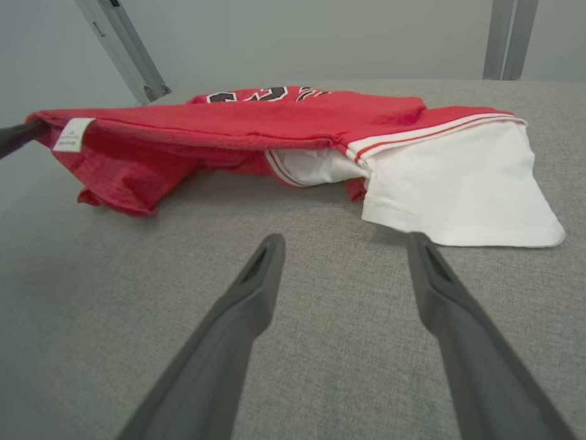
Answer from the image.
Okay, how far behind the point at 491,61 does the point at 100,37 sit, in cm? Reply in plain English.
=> From the viewpoint, the point at 100,37 is farther than the point at 491,61 by approximately 28.2 cm.
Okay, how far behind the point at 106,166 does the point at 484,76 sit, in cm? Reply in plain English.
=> From the viewpoint, the point at 484,76 is farther than the point at 106,166 by approximately 31.2 cm.
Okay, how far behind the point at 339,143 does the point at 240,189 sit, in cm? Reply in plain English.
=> From the viewpoint, the point at 240,189 is farther than the point at 339,143 by approximately 9.1 cm.
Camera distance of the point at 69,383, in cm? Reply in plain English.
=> The distance from the camera to the point at 69,383 comes out to 25.0 cm.
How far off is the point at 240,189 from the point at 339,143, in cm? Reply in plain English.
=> The Euclidean distance from the point at 339,143 to the point at 240,189 measures 12.6 cm.
